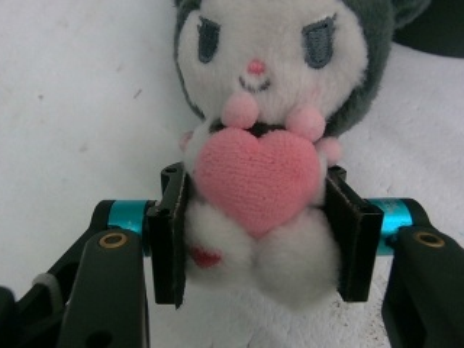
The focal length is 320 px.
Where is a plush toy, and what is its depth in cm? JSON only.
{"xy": [282, 60], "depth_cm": 7.9}
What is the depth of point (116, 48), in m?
0.14
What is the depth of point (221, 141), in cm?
7.9
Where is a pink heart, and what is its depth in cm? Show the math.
Location: (257, 174)
Edge pixels: (213, 135), (303, 206)
Size in pixels = sqrt((303 - 213)^2 + (206 - 135)^2) = 115 px
Actual size: about 3.0 cm
Distance from the camera = focal length * actual size / size in pixels = 320 * 3.0 / 115 = 8.3 cm
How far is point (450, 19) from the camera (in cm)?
11.0
